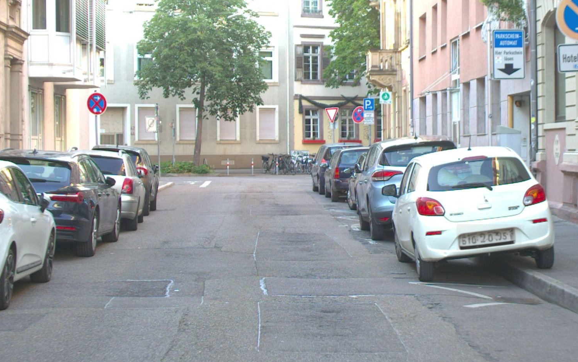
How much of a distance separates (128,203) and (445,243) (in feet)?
25.8

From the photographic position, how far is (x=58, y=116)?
39138 millimetres

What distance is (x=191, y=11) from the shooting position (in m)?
77.9

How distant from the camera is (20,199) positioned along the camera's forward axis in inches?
508

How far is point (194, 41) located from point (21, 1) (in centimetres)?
3555

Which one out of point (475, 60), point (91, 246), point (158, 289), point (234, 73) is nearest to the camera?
point (158, 289)

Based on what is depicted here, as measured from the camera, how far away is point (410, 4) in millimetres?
52727

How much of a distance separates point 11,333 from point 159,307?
81.9 inches

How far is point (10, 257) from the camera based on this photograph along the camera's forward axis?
12.6m

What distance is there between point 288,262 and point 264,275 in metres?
1.93

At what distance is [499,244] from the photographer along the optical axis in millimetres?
15073

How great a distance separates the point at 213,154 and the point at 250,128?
112 inches

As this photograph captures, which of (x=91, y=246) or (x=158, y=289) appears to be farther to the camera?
(x=91, y=246)

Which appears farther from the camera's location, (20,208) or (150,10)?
(150,10)

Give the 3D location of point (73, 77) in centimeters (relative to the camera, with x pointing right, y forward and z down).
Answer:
(-590, 3650, -282)

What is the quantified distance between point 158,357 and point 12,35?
23.3 m

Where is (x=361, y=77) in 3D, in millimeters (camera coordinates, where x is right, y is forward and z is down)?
(4244, 77351, -5988)

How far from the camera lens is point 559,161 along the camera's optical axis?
2637 centimetres

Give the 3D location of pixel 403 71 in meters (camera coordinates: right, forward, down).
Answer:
(4.53, 52.81, -4.30)

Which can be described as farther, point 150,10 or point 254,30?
point 150,10

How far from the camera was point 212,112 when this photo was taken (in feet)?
237

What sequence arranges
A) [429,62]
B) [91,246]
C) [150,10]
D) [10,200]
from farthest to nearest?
[150,10]
[429,62]
[91,246]
[10,200]

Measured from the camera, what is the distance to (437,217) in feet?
50.0
